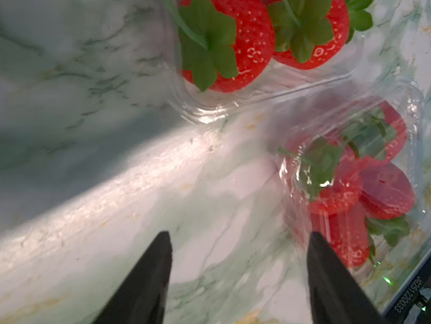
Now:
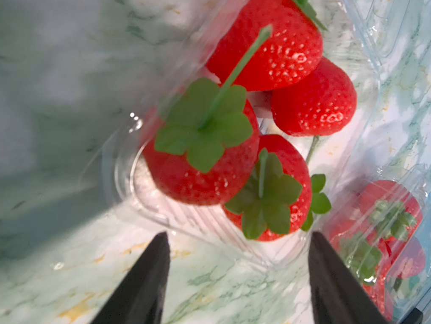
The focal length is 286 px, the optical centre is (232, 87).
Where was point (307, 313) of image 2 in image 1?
[282, 292]
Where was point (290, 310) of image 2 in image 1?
[253, 299]
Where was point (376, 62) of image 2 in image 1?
out of view
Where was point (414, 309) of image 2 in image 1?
out of view
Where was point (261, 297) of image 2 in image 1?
[201, 302]
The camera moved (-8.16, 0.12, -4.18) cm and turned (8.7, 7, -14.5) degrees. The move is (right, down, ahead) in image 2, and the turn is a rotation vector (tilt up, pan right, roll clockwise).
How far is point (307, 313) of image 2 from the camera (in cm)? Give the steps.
Same point in image 1: (282, 292)
Lens distortion: small, but non-square pixels can throw off triangulation
Depth ~ 21.3 cm
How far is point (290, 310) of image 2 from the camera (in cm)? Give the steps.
Same point in image 1: (253, 299)
Lens distortion: small, but non-square pixels can throw off triangulation
Depth ~ 19.7 cm
